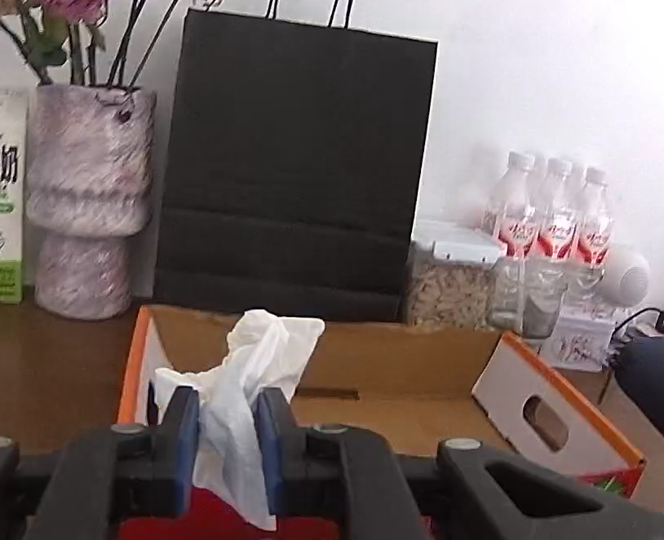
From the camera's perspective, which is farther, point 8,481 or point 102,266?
point 102,266

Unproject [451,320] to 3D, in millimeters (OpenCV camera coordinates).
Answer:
(134, 56, 670)

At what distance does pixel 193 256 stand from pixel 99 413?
21.0 centimetres

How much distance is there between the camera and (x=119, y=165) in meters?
0.559

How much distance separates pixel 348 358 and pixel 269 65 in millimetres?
287

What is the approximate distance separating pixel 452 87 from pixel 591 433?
453 millimetres

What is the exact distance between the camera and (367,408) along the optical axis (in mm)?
525

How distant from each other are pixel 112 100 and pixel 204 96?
0.089m

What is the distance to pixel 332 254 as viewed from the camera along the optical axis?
0.621 m

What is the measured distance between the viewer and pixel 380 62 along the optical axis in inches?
22.61

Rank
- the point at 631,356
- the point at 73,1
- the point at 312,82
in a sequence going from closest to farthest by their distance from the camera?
the point at 631,356, the point at 73,1, the point at 312,82

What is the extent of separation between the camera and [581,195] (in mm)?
753

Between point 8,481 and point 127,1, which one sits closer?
point 8,481

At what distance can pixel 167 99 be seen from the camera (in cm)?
64.0

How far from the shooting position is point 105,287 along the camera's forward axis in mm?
605

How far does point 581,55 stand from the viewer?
2.383 ft

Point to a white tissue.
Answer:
[248,399]

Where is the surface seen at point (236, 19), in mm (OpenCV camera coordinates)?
(-87, -245, 555)
